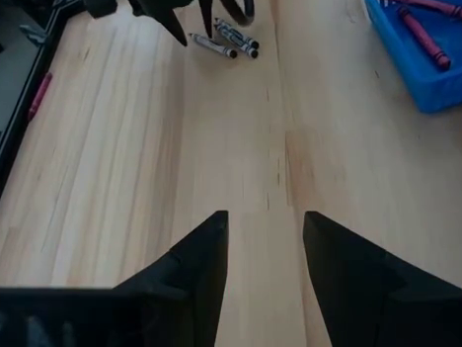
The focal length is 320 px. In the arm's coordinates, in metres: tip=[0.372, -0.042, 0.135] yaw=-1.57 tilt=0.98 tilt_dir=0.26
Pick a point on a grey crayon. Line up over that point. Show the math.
Grey crayon: pixel (223, 31)
Going straight down, the gripper lands at: (330, 303)
Offset right in the image ~ -0.073 m
Offset up in the image ~ 0.308 m
Image right, in the arm's axes = (cos(yaw), sin(yaw)) = (cos(-1.57), sin(-1.57)) = (0.001, -1.000)
Image up, in the arm's axes = (-sin(yaw), cos(yaw)) = (1.000, 0.001)
Move = offset right * image right + offset up * image up = -0.073 * (0.001, -1.000) + 0.308 * (1.000, 0.001) = (0.308, 0.073) m
New position = tip + move = (0.372, -0.042) + (0.308, 0.073) = (0.680, 0.031) m
Distance to move = sqrt(0.308**2 + 0.073**2) = 0.317 m
Already lined up (within 0.02 m)? 0.317 >= 0.02, so no
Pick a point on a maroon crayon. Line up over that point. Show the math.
Maroon crayon: pixel (436, 53)
Going straight down, the gripper lands at: (330, 303)
Offset right in the image ~ 0.118 m
Offset up in the image ~ 0.177 m
Image right, in the arm's axes = (cos(yaw), sin(yaw)) = (cos(-1.57), sin(-1.57)) = (0.001, -1.000)
Image up, in the arm's axes = (-sin(yaw), cos(yaw)) = (1.000, 0.001)
Move = offset right * image right + offset up * image up = 0.118 * (0.001, -1.000) + 0.177 * (1.000, 0.001) = (0.177, -0.118) m
New position = tip + move = (0.372, -0.042) + (0.177, -0.118) = (0.549, -0.160) m
Distance to move = sqrt(0.177**2 + (-0.118)**2) = 0.213 m
Already lined up (within 0.02 m)? 0.213 >= 0.02, so no
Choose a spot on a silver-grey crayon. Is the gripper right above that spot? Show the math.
Silver-grey crayon: pixel (201, 41)
Going straight down, the gripper lands at: (330, 303)
Offset right in the image ~ -0.103 m
Offset up in the image ~ 0.306 m
Image right, in the arm's axes = (cos(yaw), sin(yaw)) = (cos(-1.57), sin(-1.57)) = (0.001, -1.000)
Image up, in the arm's axes = (-sin(yaw), cos(yaw)) = (1.000, 0.001)
Move = offset right * image right + offset up * image up = -0.103 * (0.001, -1.000) + 0.306 * (1.000, 0.001) = (0.306, 0.103) m
New position = tip + move = (0.372, -0.042) + (0.306, 0.103) = (0.678, 0.061) m
Distance to move = sqrt(0.306**2 + 0.103**2) = 0.323 m
Lined up (within 0.02 m)? 0.323 >= 0.02, so no
